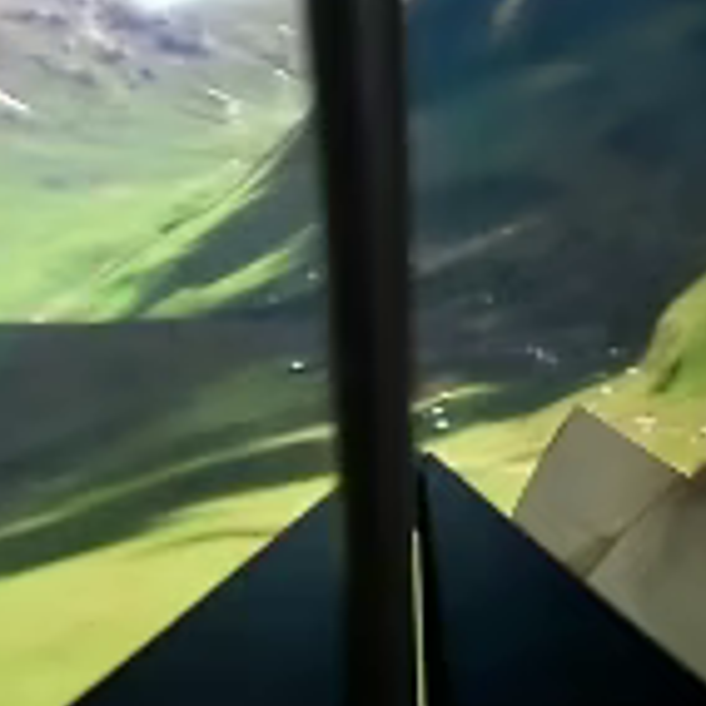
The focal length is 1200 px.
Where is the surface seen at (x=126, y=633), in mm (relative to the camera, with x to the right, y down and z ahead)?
(-82, 102, 438)

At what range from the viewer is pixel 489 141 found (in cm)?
48.2

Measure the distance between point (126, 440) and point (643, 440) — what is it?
203mm

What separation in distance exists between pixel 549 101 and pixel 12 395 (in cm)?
24.1

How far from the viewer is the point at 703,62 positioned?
49.9 centimetres

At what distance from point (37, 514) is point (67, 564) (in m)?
0.021

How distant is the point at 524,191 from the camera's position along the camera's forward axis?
48.4cm

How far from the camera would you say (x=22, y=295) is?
17.10 inches

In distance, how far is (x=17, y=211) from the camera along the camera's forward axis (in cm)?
43.5

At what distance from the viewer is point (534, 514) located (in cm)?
45.9

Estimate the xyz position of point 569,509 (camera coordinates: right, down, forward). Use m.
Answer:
(0.083, 0.060, 0.460)

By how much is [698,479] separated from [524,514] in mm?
70

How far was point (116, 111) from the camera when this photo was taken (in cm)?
44.4

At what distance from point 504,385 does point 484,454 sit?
2.9cm

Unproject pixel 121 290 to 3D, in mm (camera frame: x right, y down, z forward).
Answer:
(-85, -23, 442)

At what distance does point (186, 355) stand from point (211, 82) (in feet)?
0.345

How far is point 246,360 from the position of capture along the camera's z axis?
460mm

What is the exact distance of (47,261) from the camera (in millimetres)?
437
